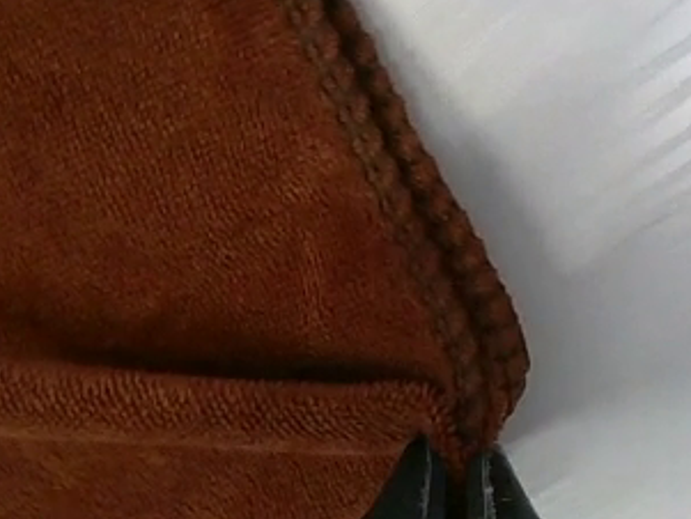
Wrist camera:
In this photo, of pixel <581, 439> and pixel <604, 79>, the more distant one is pixel <581, 439>.
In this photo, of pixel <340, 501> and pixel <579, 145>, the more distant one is pixel <340, 501>.
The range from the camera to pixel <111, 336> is 156 millimeters.
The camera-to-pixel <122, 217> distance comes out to 147 millimeters.
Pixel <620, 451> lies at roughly 149 millimeters from the camera.
